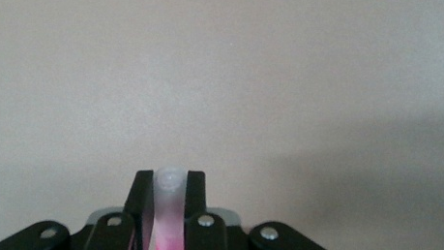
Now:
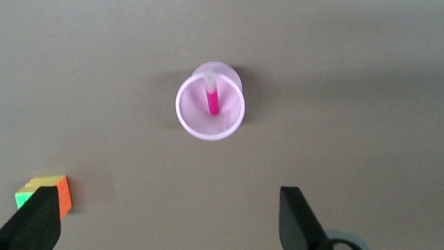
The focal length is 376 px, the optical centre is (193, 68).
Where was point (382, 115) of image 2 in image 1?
out of view
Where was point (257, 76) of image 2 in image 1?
hidden
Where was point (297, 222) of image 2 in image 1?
on the gripper
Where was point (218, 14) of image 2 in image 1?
[207, 129]
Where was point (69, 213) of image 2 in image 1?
out of view
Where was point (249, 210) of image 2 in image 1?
out of view
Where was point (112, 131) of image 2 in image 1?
out of view
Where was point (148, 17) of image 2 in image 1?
[94, 137]
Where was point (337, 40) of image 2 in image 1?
[434, 177]
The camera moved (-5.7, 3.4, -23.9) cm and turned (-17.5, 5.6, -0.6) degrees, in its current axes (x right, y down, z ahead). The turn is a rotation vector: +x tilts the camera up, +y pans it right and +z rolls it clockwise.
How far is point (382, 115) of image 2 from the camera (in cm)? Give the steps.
In image 1: out of view, so can't triangulate
Depth by eye ≈ 55.9 cm
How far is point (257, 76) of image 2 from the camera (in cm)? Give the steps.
In image 1: hidden, so can't triangulate
Depth by eye ≈ 57.4 cm
